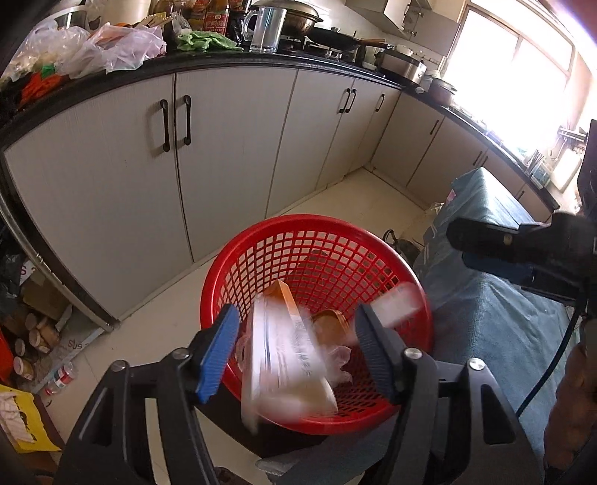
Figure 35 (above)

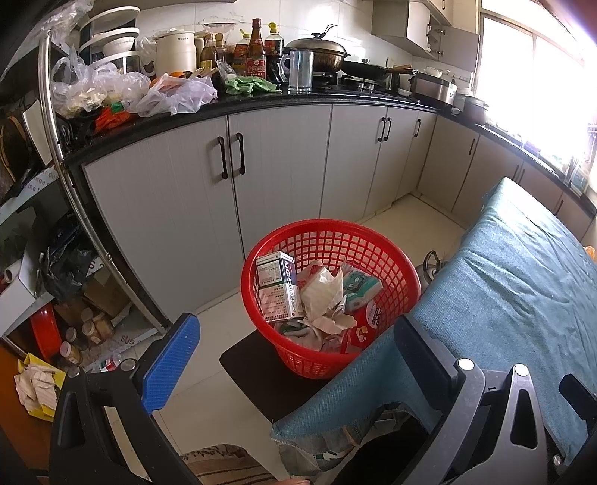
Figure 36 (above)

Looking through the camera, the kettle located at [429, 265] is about 934 millimeters away.
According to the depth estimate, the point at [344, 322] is 266 millimeters from the camera.
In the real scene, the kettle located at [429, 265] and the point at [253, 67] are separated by 1085 millimeters, point to point.
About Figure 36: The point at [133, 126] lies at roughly 362 millimeters from the camera.
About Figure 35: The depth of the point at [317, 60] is 557 millimeters.
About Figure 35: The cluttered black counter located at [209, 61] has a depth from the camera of 341 millimeters.
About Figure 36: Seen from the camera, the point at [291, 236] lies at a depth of 315 millimeters.
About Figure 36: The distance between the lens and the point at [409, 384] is 137 millimeters.
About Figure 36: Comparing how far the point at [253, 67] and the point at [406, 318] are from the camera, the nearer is the point at [406, 318].
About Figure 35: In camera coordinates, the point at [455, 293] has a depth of 175 millimeters.
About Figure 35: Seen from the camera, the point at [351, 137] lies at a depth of 1144 millimeters.
